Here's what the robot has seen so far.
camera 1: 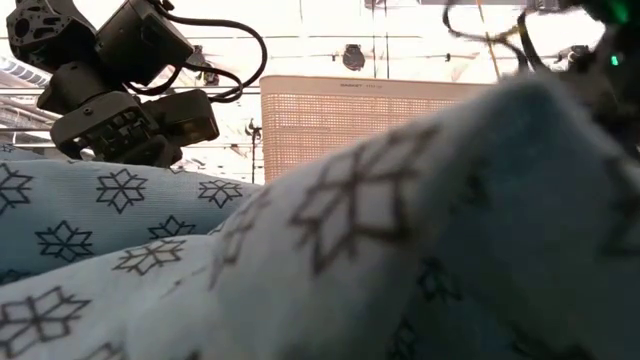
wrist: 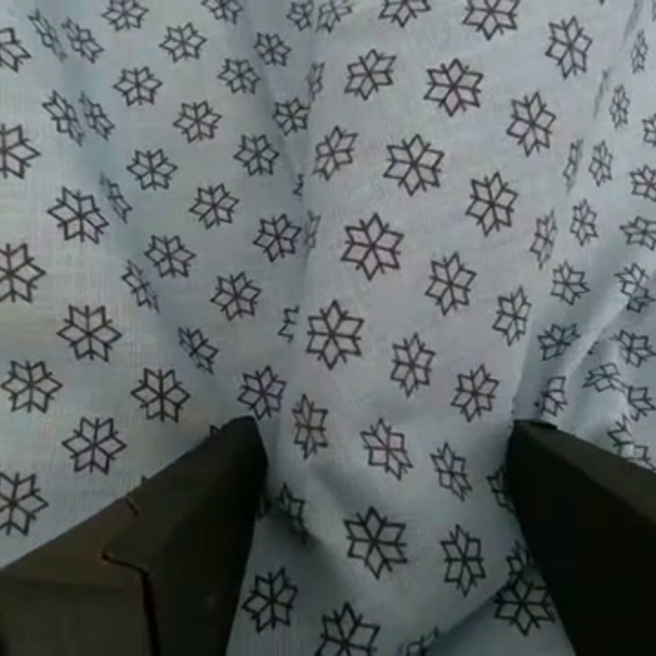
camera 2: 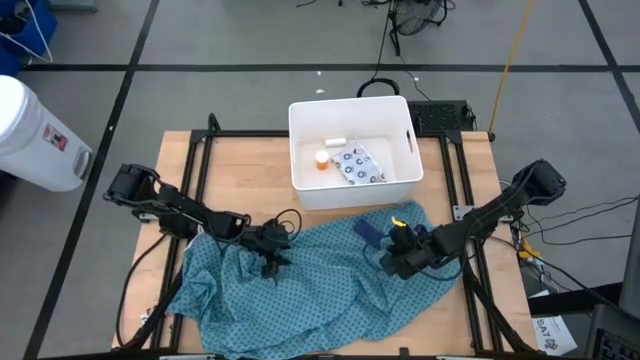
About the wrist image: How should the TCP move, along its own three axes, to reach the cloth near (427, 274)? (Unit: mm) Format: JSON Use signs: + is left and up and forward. {"left_mm": -8, "up_mm": 31, "forward_mm": 2}
